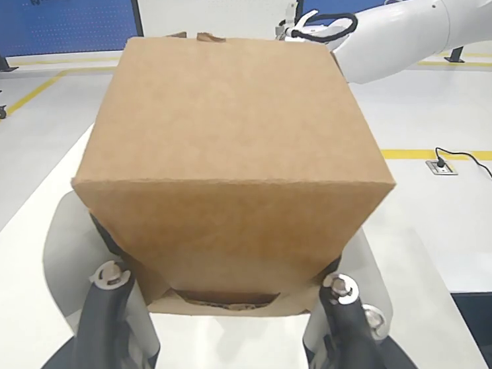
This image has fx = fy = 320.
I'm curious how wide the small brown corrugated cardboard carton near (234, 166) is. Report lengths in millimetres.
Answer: 73 millimetres
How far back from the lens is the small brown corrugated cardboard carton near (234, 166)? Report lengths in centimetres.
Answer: 7.4 centimetres
